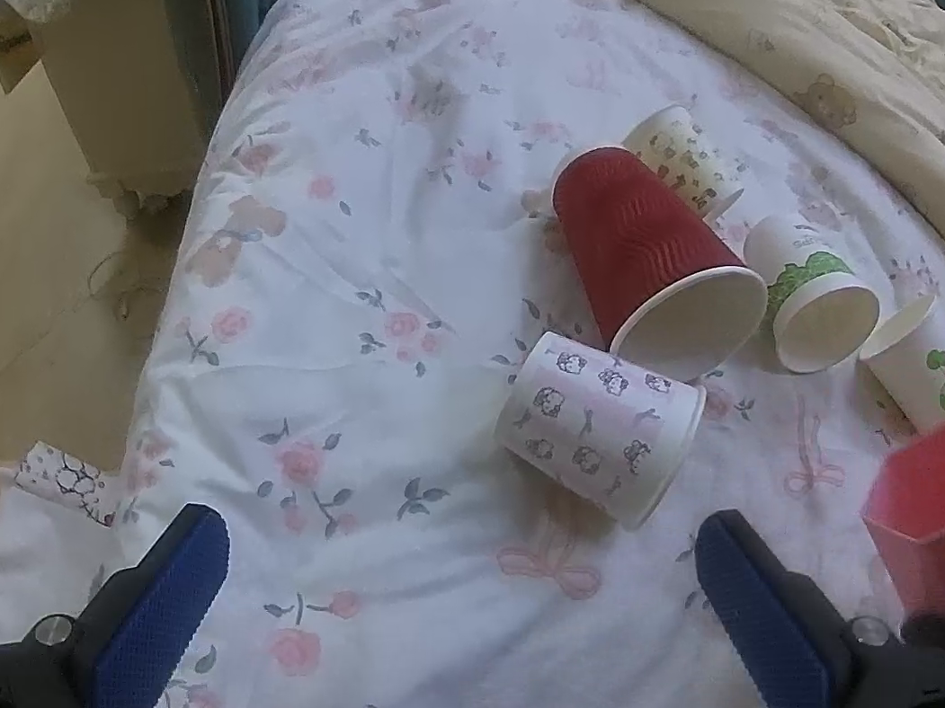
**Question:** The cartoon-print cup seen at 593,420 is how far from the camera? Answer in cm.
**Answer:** Approx. 20.5 centimeters

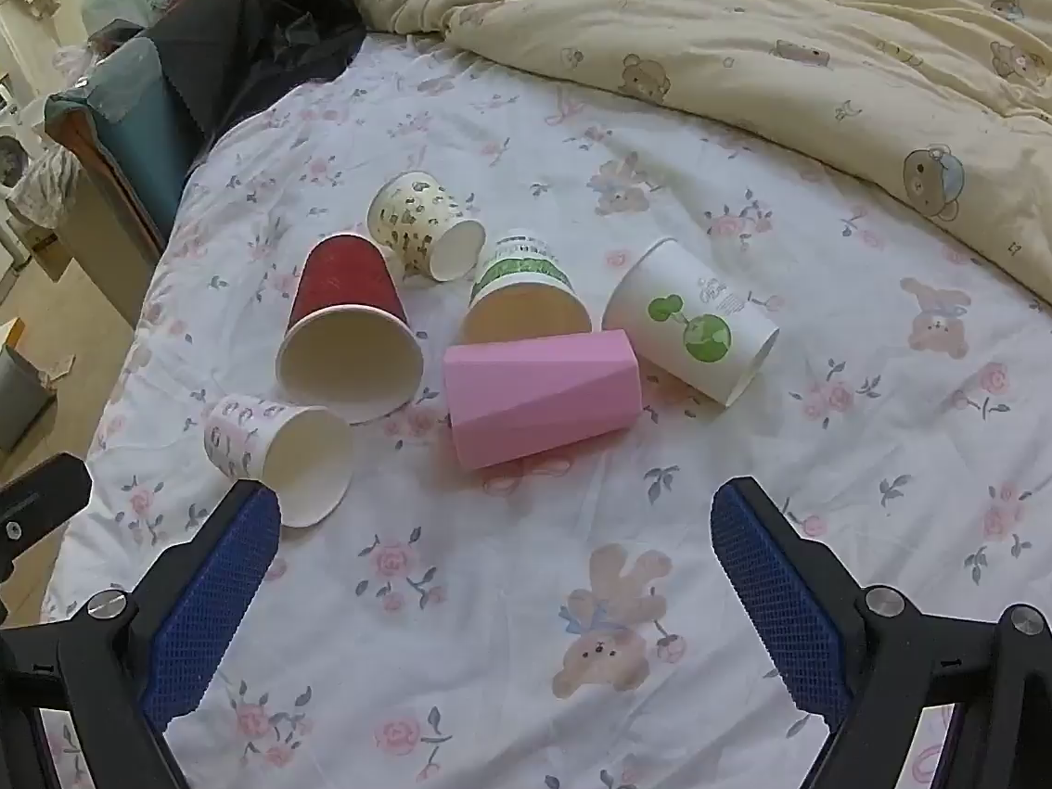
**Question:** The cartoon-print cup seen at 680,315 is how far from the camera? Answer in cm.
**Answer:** Approx. 28.5 centimeters

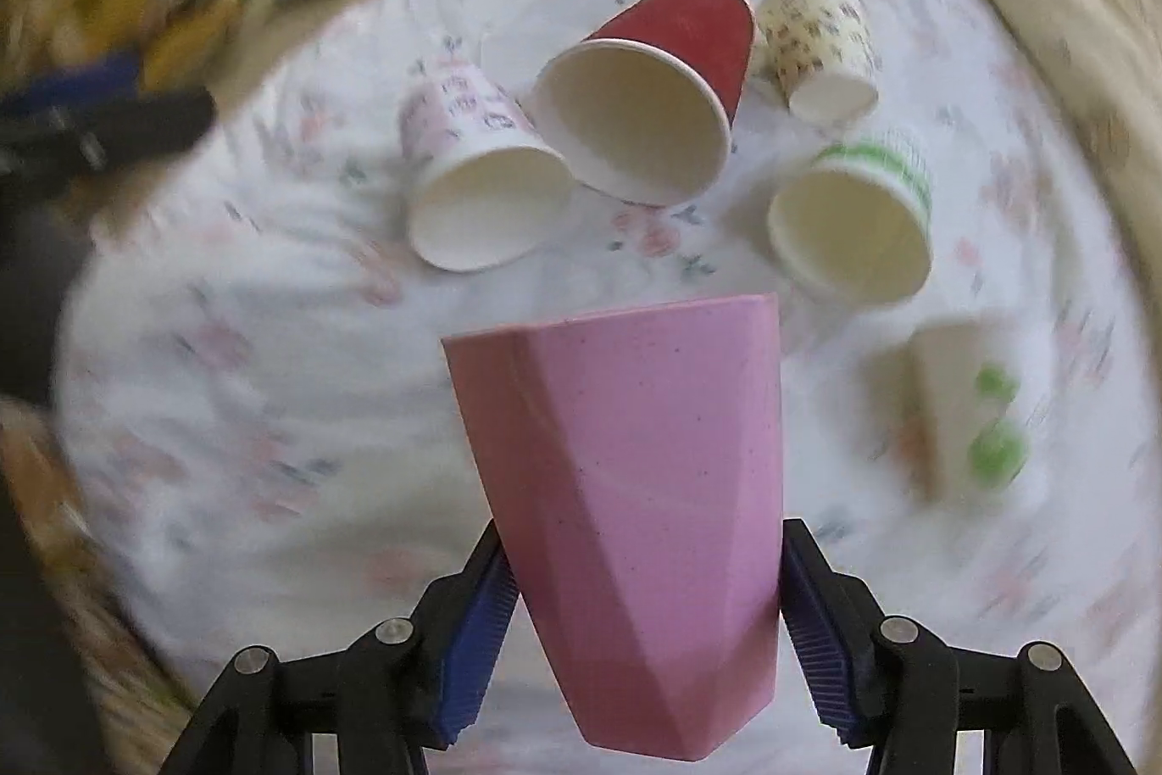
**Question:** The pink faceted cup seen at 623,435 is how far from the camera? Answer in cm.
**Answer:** Approx. 7.4 centimeters

